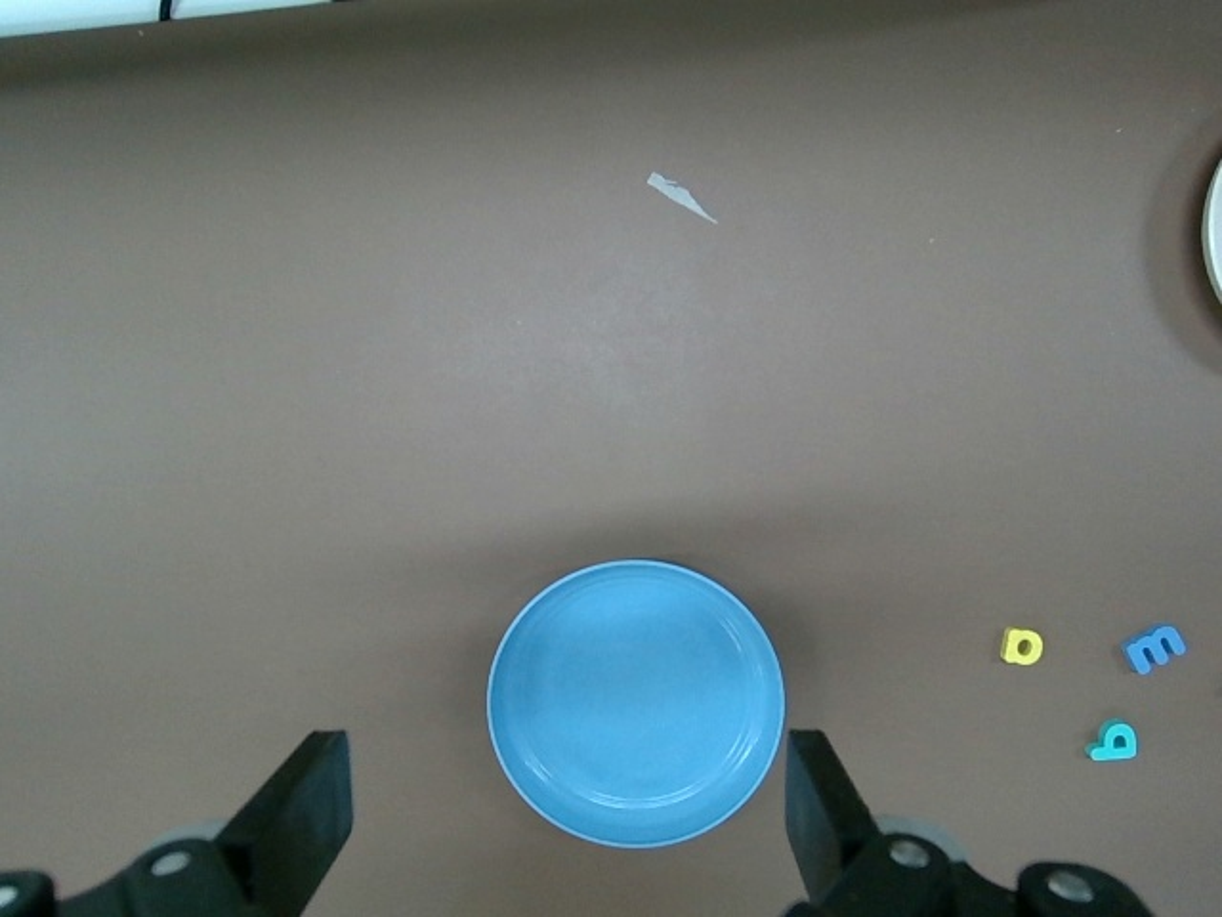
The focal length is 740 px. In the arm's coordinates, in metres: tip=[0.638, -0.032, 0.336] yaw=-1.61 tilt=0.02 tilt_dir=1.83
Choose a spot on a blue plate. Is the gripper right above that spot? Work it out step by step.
Blue plate: at (638, 692)
Where the gripper would land: (610, 512)
Error right in the image ~ 0.017 m
Error up in the image ~ -0.124 m
Image right, in the arm's axes = (cos(yaw), sin(yaw)) = (cos(-1.61), sin(-1.61)) = (-0.039, -0.999)
Image up, in the arm's axes = (-sin(yaw), cos(yaw)) = (0.999, -0.039)
Move = error right * image right + error up * image up = 0.017 * (-0.039, -0.999) + (-0.124) * (0.999, -0.039) = (-0.125, -0.012) m
Target = tip + move = (0.638, -0.032) + (-0.125, -0.012) = (0.513, -0.044) m
Distance to move = sqrt((-0.125)**2 + (-0.012)**2) = 0.126 m
Lined up (within 0.02 m)? 0.126 >= 0.02, so no
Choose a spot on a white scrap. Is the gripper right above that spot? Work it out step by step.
White scrap: at (673, 190)
Where the gripper would land: (610, 512)
Error right in the image ~ 0.046 m
Error up in the image ~ 0.213 m
Image right, in the arm's axes = (cos(yaw), sin(yaw)) = (cos(-1.61), sin(-1.61)) = (-0.039, -0.999)
Image up, in the arm's axes = (-sin(yaw), cos(yaw)) = (0.999, -0.039)
Move = error right * image right + error up * image up = 0.046 * (-0.039, -0.999) + 0.213 * (0.999, -0.039) = (0.211, -0.054) m
Target = tip + move = (0.638, -0.032) + (0.211, -0.054) = (0.849, -0.086) m
Distance to move = sqrt(0.211**2 + (-0.054)**2) = 0.218 m
Lined up (within 0.02 m)? 0.218 >= 0.02, so no
